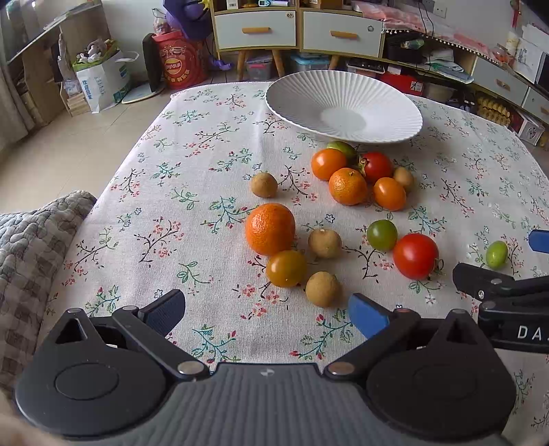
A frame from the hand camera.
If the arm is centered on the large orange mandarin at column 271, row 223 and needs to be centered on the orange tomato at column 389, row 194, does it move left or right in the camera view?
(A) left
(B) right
(B) right
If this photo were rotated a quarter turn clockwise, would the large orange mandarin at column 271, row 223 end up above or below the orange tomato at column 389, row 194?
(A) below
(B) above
(B) above
